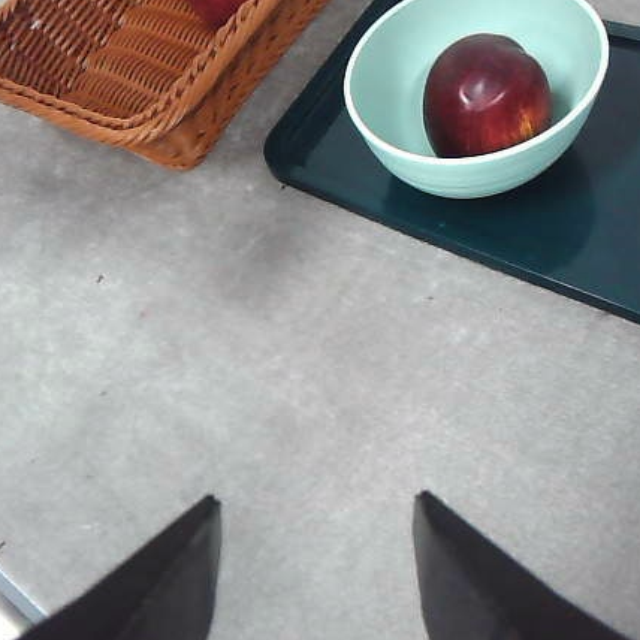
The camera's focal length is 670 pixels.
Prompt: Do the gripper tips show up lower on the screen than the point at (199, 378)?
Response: yes

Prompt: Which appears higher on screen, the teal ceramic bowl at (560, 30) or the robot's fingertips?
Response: the teal ceramic bowl at (560, 30)

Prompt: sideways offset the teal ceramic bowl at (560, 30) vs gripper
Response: 0.120 metres right

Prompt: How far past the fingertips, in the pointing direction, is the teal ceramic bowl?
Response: 0.261 metres

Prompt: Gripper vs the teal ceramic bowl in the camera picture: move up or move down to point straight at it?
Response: up

